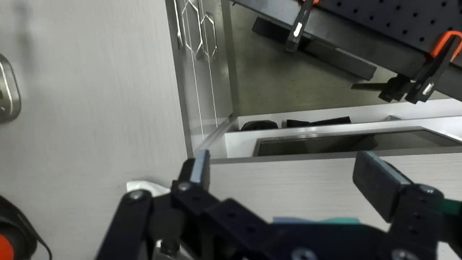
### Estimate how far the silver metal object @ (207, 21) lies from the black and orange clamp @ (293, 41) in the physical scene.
75.7cm

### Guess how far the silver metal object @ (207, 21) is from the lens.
107.6cm

